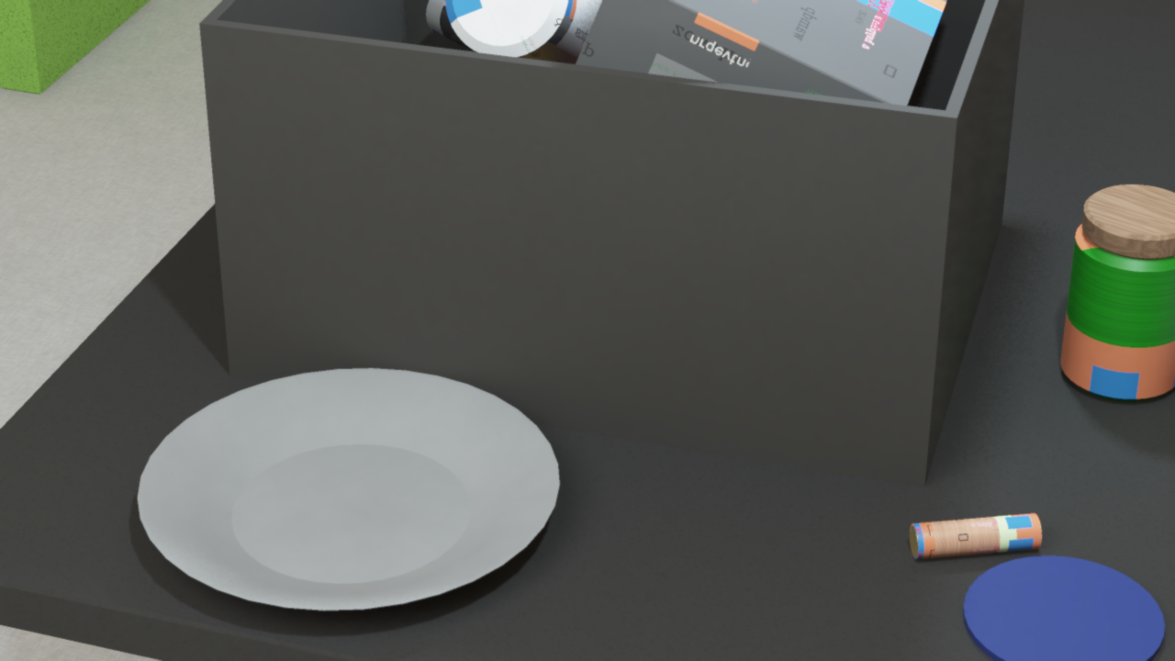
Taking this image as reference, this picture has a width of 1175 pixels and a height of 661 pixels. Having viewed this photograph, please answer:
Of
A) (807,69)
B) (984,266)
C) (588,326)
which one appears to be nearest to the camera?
(807,69)

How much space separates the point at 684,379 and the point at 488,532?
0.141 metres

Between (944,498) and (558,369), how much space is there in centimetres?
21.9

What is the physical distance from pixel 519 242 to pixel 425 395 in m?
0.110

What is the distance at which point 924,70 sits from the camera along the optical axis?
1.537 m

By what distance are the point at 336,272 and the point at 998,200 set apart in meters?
0.422

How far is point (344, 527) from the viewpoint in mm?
1299

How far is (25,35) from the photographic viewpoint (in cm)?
315.1

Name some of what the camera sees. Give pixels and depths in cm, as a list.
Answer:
- plate (348, 488): 132.9 cm
- coaster (1061, 612): 123.9 cm

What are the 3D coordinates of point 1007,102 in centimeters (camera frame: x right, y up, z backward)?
(25.0, 13.6, -149.2)

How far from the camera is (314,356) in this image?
55.40 inches

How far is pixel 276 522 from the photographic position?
4.274 feet

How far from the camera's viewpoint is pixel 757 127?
4.121 feet

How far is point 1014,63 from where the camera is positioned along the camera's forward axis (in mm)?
1502

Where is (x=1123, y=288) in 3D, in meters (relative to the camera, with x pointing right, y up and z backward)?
(0.292, 0.023, -1.366)

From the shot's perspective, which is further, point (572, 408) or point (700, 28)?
point (572, 408)

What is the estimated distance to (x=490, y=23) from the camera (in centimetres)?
135.7
